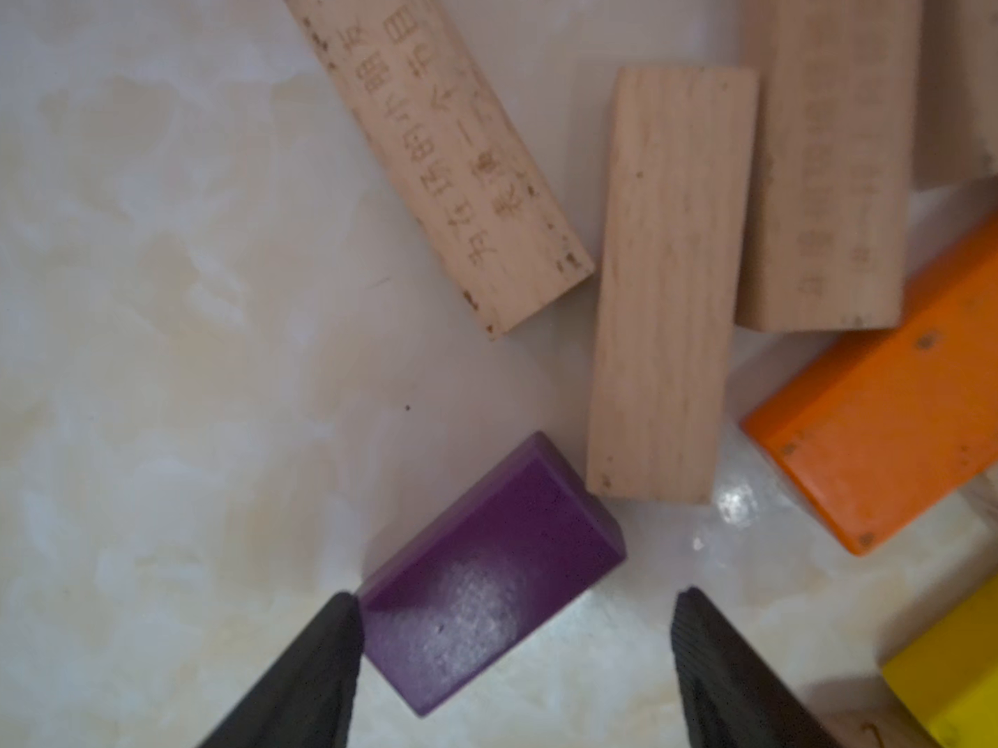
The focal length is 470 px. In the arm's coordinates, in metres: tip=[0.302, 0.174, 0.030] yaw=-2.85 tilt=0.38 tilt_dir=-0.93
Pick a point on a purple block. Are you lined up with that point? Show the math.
Purple block: pixel (522, 544)
Where the gripper would land: (514, 605)
Gap right in the image ≈ 0.001 m
Gap up in the image ≈ 0.012 m
Image right, in the arm's axes = (cos(yaw), sin(yaw)) = (cos(-2.85), sin(-2.85)) = (-0.958, -0.287)
Image up, in the arm's axes = (-sin(yaw), cos(yaw)) = (0.287, -0.958)
Move = gap right × image right + gap up × image up = 0.001 × (-0.958, -0.287) + 0.012 × (0.287, -0.958) = (0.002, -0.012) m
New position = tip + move = (0.302, 0.174) + (0.002, -0.012) = (0.304, 0.162) m
Distance to move = √(0.002² + (-0.012)²) = 0.012 m
Lined up (within 0.02 m)? 0.012 < 0.02, so yes
